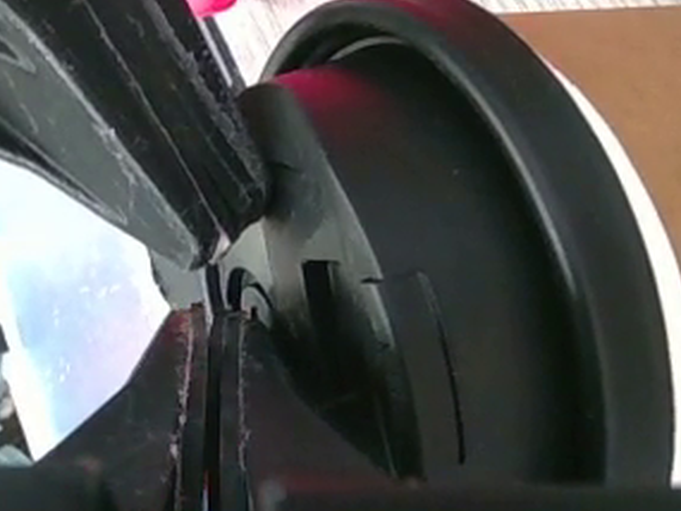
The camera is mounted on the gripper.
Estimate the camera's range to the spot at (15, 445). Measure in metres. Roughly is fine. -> 1.01
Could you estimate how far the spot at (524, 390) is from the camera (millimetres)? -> 101
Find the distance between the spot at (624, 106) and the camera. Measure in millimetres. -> 108
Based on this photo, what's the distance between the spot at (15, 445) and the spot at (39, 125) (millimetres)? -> 972
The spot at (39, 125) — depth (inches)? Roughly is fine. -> 5
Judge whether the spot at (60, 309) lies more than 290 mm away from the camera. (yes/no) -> Yes
